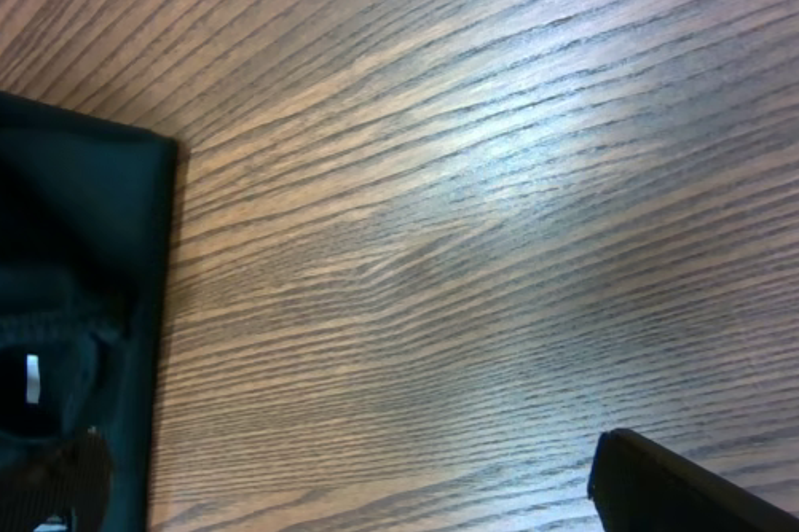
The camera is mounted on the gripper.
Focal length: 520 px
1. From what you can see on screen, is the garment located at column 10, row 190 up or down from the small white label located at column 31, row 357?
up
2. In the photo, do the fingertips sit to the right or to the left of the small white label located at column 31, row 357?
right
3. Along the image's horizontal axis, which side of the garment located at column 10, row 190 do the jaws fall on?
right
